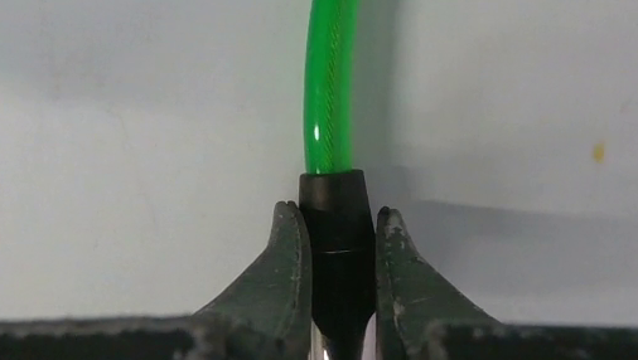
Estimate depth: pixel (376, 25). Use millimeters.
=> 151 millimeters, roughly.
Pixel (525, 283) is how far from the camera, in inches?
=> Roughly 6.2 inches from the viewpoint.
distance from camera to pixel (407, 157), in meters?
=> Roughly 0.153 meters from the viewpoint.
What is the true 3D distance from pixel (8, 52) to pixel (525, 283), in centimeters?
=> roughly 15.9 centimeters
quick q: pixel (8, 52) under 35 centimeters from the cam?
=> Yes
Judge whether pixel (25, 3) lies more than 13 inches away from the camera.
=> No
